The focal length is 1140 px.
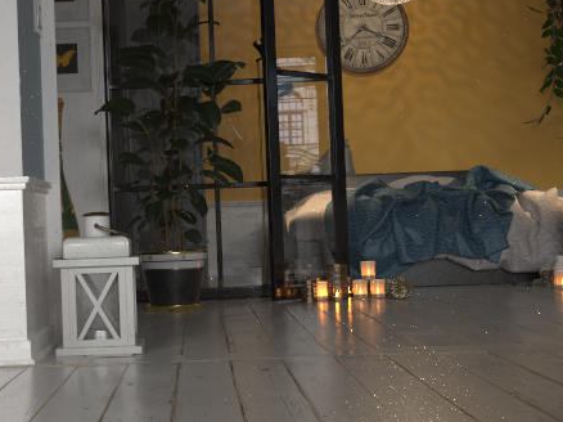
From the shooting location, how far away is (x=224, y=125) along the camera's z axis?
6.39 meters

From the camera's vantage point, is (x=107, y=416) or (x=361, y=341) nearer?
(x=107, y=416)

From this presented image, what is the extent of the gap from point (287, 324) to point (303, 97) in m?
1.84

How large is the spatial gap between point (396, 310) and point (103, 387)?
2.46 metres

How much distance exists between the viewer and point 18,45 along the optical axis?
11.6 feet

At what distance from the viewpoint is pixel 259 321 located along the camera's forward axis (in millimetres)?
4941

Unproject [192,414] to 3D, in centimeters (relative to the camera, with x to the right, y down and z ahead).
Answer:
(-20, 45, 253)

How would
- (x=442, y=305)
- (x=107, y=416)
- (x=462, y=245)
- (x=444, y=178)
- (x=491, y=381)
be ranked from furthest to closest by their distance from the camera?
1. (x=444, y=178)
2. (x=462, y=245)
3. (x=442, y=305)
4. (x=491, y=381)
5. (x=107, y=416)

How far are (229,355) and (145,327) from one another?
3.78 ft

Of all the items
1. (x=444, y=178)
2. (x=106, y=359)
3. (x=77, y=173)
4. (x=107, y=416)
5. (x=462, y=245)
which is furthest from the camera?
(x=444, y=178)

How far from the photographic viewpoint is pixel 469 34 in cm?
920

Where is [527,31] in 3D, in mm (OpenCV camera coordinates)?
(1939, -1424, 9231)

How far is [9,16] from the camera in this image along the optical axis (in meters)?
3.53

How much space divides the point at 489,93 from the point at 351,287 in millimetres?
2926

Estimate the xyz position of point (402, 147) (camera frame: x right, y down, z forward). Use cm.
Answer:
(95, -51, 915)

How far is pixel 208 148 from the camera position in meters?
6.11

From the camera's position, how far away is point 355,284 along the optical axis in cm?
605

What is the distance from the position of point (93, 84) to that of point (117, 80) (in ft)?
0.67

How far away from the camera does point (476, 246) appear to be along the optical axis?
6.88 meters

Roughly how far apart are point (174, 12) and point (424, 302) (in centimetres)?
196

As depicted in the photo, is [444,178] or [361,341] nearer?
[361,341]

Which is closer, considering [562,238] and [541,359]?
[541,359]

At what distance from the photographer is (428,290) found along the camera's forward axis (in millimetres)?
6631
